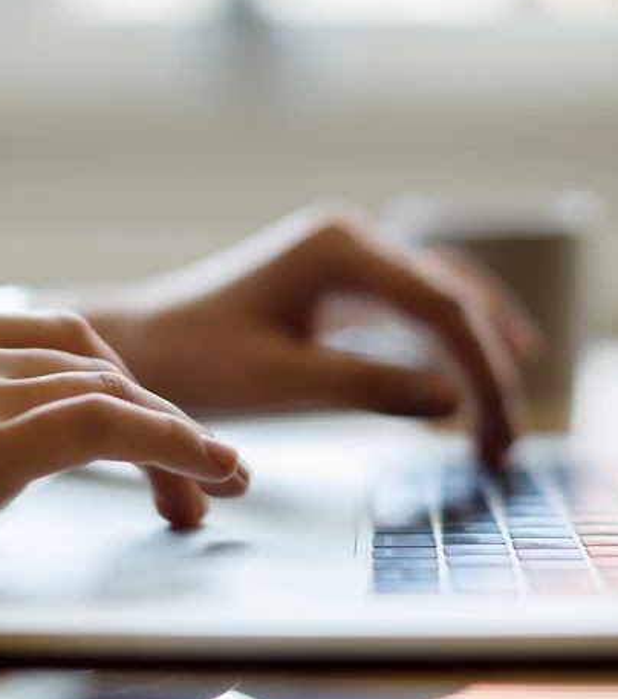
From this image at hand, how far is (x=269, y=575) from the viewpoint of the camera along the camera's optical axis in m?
0.40

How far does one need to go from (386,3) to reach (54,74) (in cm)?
42

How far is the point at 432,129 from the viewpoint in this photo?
1.40m

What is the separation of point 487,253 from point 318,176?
0.60 m

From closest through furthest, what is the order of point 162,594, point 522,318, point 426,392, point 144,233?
point 162,594
point 426,392
point 522,318
point 144,233

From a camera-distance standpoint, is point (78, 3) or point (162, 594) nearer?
point (162, 594)

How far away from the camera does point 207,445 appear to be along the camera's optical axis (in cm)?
44

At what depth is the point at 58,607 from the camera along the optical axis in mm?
363

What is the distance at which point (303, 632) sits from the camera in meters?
0.34

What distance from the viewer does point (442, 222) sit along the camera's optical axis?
32.0 inches

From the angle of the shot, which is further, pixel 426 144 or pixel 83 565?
pixel 426 144

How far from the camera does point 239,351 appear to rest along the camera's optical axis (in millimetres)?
722

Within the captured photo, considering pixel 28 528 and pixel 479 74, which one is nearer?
pixel 28 528

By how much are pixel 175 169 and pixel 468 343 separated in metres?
0.78

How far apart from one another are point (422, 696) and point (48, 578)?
0.14 meters

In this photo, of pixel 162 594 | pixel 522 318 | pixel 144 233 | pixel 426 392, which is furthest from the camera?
pixel 144 233

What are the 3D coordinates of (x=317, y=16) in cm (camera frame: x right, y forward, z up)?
(1, 149, 41)

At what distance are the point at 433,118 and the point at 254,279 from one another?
0.74 metres

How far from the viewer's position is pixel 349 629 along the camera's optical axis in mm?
342

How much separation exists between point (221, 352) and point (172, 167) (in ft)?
2.30

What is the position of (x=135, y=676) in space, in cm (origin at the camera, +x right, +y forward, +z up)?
(-5, 34, -9)

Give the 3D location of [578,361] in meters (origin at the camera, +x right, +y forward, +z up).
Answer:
(0.18, 0.83, -0.01)

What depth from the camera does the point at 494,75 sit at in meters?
1.43
